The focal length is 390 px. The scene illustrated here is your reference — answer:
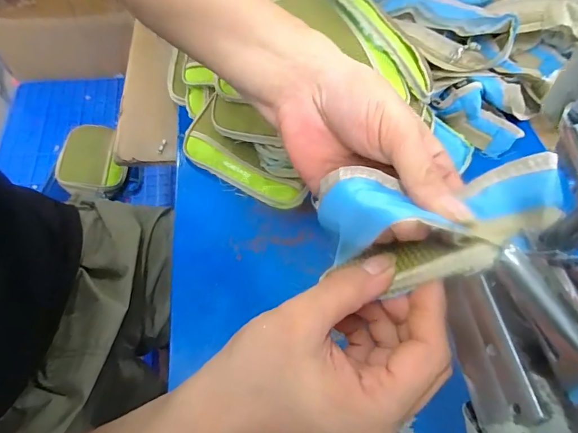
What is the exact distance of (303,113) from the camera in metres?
0.25

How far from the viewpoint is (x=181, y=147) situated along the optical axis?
0.56m

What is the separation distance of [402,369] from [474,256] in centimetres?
6.5

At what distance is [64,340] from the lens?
42.6cm

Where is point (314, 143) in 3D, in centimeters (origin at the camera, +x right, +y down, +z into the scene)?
(1.6, -4.7, 25.2)

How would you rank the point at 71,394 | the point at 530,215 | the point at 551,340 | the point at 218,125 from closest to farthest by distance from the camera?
the point at 551,340
the point at 530,215
the point at 71,394
the point at 218,125

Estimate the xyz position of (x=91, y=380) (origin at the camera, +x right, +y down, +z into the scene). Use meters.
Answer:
(-0.206, 0.170, 0.399)

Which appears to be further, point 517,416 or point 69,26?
point 69,26

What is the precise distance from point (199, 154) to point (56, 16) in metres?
0.78

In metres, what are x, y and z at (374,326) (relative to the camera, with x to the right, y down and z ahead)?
(0.051, 0.066, 0.240)

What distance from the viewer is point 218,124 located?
52.3cm

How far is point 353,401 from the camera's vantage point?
7.27 inches

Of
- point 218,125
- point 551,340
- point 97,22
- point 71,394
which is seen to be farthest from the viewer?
point 97,22

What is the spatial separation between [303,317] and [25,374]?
36.3cm

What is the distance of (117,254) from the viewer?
1.557ft

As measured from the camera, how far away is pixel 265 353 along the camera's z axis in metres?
0.20

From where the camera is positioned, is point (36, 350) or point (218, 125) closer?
point (36, 350)

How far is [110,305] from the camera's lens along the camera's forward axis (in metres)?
0.45

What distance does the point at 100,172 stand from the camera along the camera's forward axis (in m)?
0.92

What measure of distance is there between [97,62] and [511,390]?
1212 millimetres

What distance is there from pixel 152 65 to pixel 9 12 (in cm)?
60.9

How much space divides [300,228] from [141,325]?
241mm

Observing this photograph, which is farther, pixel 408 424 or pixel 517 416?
pixel 408 424
